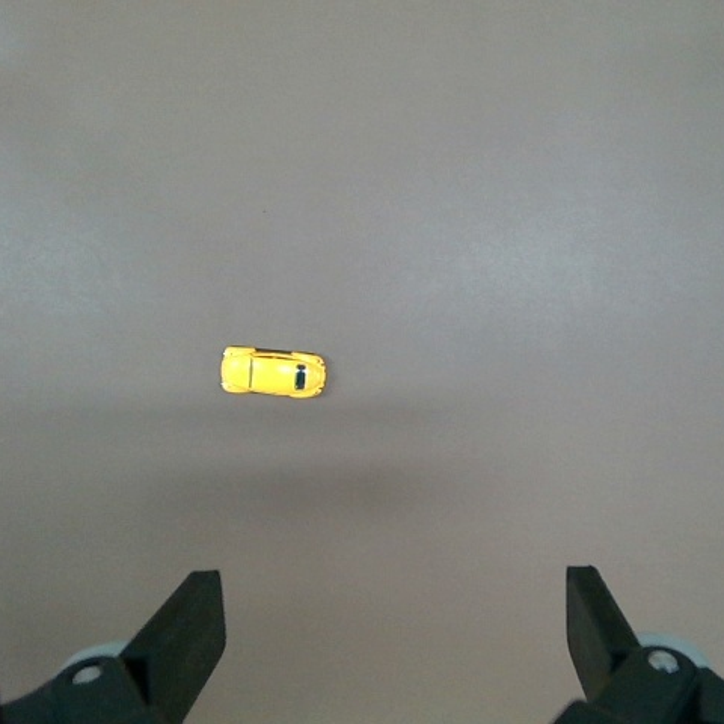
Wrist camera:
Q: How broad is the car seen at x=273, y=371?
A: 4.3 cm
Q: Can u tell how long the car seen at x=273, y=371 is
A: 10.6 cm
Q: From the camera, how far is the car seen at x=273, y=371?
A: 57.5 cm
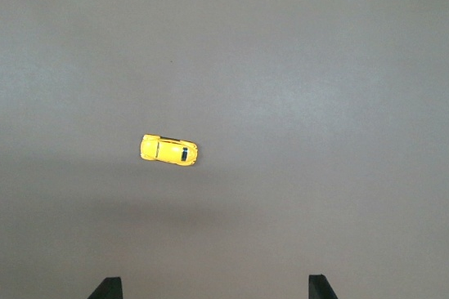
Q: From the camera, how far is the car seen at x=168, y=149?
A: 57.1 cm
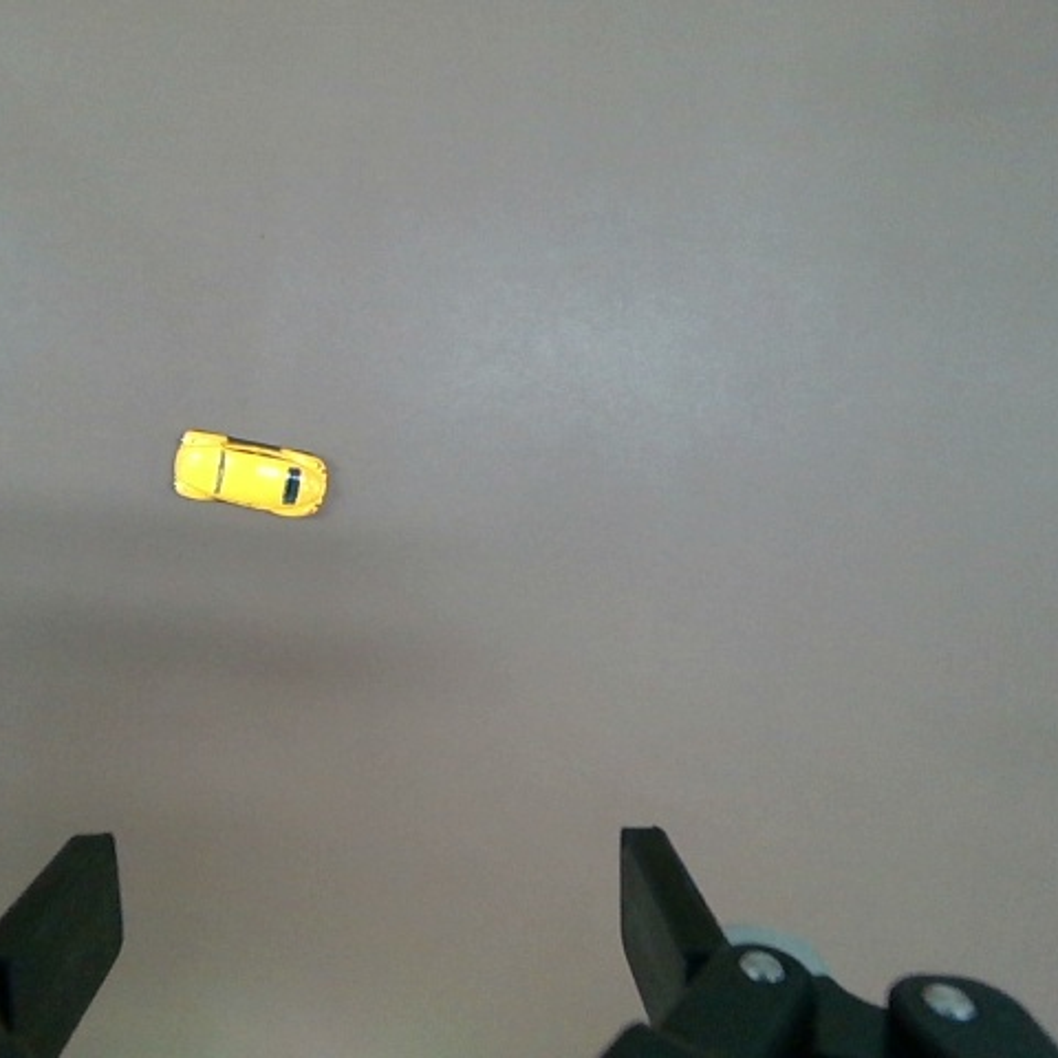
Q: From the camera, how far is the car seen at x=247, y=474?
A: 57.5 cm
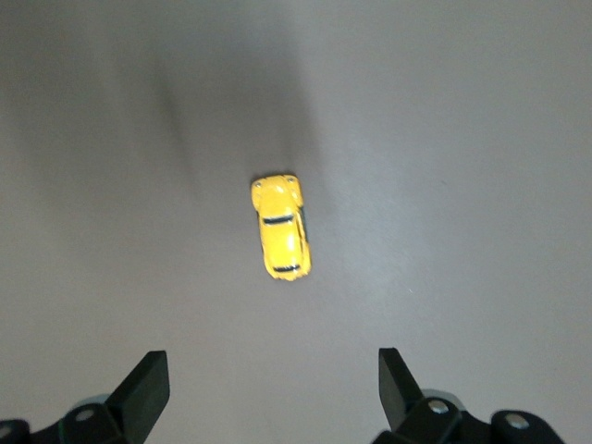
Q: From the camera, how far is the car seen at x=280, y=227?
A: 32.1 cm
